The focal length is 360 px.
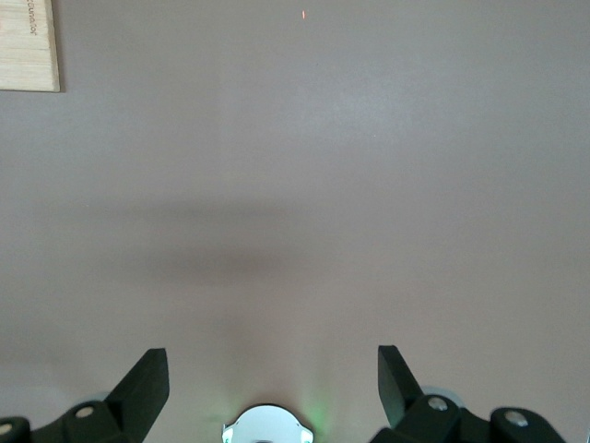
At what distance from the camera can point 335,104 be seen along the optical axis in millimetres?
607

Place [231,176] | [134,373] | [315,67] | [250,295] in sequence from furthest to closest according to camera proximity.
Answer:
[250,295], [231,176], [315,67], [134,373]

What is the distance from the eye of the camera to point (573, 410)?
72.2cm

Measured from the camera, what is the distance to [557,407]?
722 mm

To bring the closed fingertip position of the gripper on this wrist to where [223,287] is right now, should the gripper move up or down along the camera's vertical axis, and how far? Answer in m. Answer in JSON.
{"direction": "down", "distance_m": 0.063}

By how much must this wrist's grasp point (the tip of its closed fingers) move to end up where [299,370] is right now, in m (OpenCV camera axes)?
(0.015, 0.237, 0.552)

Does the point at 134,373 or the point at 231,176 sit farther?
the point at 231,176

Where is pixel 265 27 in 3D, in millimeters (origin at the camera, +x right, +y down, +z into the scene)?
(-52, -322, 584)

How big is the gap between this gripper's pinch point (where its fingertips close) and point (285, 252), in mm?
500

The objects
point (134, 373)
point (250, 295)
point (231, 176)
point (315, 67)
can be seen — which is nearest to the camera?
point (134, 373)

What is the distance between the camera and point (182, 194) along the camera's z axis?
2.114 feet

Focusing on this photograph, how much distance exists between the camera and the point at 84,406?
0.104 m

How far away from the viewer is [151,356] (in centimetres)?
13.9

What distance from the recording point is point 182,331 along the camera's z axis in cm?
70.1

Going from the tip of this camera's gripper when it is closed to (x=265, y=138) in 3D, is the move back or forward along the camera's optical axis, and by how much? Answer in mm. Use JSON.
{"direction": "forward", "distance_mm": 458}

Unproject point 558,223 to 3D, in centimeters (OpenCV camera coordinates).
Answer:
(47.5, 0.2, 64.3)

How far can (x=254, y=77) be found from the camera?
1.971 feet

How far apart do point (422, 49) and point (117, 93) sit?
20.56 inches

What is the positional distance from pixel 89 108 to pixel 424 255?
0.653 m

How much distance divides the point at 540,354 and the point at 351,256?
0.431 m

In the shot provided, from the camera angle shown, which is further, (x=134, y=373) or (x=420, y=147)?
(x=420, y=147)

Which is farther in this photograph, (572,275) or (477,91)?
(572,275)

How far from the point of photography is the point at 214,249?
66.5cm

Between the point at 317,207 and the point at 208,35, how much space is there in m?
0.342

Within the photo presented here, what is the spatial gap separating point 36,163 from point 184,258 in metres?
0.314

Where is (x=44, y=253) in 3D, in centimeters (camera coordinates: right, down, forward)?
(-48.1, 5.8, 67.2)

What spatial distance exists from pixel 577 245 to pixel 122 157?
0.844 m
